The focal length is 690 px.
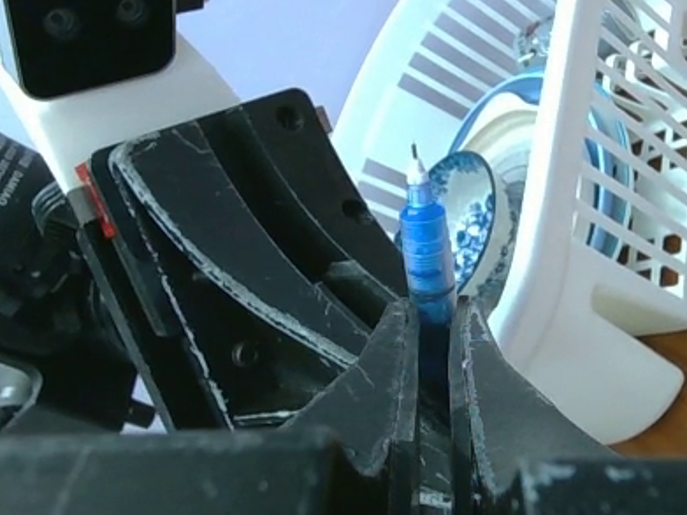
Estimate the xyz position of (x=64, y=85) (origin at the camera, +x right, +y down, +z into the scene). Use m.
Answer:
(-0.070, -0.044, 0.184)

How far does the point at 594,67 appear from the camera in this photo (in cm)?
34.9

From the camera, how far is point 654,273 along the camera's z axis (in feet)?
1.235

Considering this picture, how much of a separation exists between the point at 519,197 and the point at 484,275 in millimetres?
58

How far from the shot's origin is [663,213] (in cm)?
37.7

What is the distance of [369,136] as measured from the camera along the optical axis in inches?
25.19

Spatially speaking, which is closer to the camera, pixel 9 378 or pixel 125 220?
pixel 125 220

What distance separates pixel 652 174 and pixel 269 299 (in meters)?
0.289

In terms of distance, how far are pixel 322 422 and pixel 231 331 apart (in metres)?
0.102

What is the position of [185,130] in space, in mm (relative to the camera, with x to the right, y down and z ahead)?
(-39, -32, 178)

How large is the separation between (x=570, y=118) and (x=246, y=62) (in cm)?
38.9

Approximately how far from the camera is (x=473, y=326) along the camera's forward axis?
0.123 metres

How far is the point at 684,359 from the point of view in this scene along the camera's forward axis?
0.392m

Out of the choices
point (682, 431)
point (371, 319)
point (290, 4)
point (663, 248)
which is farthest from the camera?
point (290, 4)

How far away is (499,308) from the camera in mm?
301

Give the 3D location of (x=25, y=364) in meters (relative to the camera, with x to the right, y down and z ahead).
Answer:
(-0.118, 0.040, 0.279)

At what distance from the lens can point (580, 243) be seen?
328 mm

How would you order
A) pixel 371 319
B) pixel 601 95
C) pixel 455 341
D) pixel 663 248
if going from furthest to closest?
pixel 663 248
pixel 601 95
pixel 371 319
pixel 455 341

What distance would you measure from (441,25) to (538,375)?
38.7 cm

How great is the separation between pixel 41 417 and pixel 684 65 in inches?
15.90

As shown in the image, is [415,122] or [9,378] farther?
[415,122]

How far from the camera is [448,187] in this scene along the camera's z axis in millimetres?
504
